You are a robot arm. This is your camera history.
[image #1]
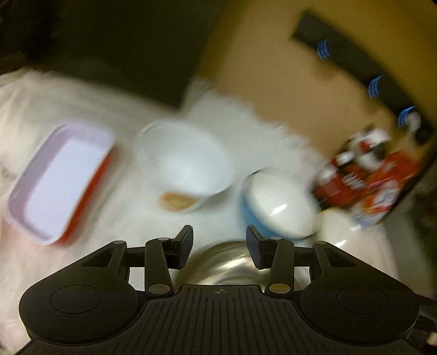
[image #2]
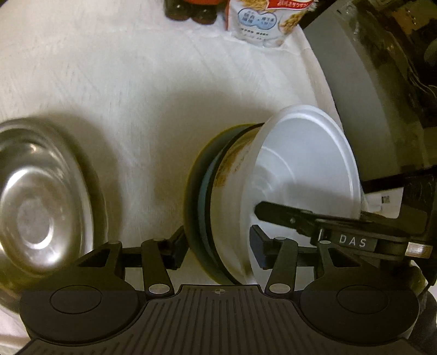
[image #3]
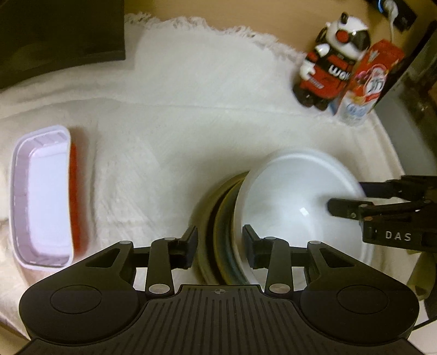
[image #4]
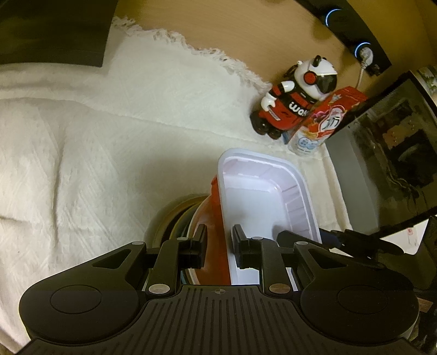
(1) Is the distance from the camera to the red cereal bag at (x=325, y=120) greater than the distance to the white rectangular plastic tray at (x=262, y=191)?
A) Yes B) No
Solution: A)
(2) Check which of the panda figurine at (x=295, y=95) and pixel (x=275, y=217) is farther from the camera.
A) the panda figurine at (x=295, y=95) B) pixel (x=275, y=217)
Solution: A)
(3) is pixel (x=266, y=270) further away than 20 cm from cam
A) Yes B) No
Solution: B)
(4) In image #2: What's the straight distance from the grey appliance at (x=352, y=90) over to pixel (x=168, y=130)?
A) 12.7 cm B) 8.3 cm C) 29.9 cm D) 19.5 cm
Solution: C)
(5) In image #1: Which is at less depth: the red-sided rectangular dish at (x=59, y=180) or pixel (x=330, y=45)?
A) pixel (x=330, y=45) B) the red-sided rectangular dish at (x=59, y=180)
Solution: B)
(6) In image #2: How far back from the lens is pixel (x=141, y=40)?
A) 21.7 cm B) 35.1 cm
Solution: A)
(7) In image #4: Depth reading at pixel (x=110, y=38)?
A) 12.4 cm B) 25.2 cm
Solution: B)
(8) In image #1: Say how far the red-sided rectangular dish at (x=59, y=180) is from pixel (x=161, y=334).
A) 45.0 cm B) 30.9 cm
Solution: B)
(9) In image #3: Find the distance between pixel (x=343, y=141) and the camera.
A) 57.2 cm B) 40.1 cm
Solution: B)
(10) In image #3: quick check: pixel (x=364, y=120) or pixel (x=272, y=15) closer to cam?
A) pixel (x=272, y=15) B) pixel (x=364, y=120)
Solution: A)
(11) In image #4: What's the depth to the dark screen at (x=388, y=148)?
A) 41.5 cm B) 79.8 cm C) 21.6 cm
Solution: A)
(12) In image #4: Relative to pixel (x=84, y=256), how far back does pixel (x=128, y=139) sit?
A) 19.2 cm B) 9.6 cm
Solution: B)
